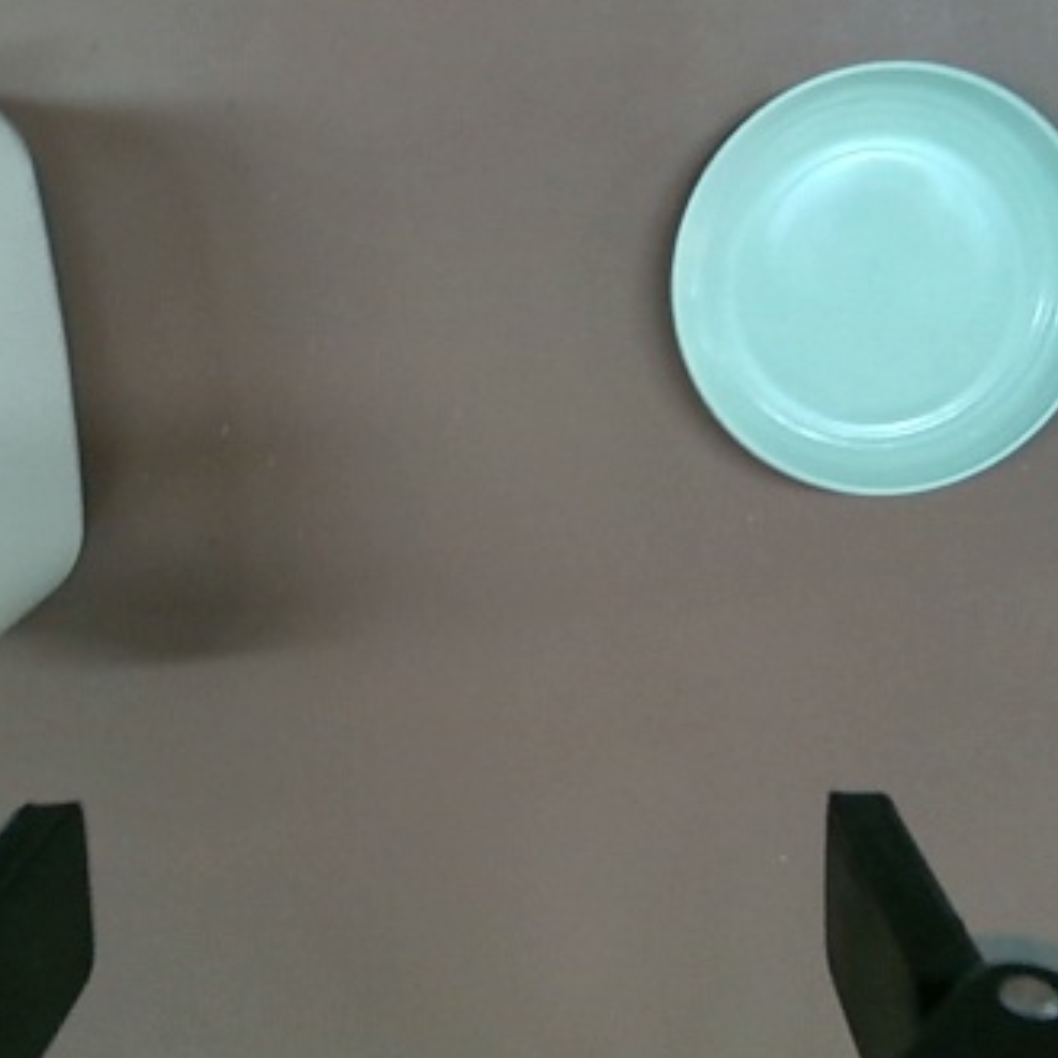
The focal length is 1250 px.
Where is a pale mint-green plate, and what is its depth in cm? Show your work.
Pixel: (889, 278)
Opposite edges: (889, 62), (889, 493)
Size in pixels = 493 − 62 = 431 px
Physical size ≈ 20.0 cm
Depth = focal length × physical size / size in pixels = 1250 × 20.0 / 431 = 58.0 cm
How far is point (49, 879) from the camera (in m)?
0.138
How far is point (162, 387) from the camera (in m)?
0.610
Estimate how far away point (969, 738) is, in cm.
62.8
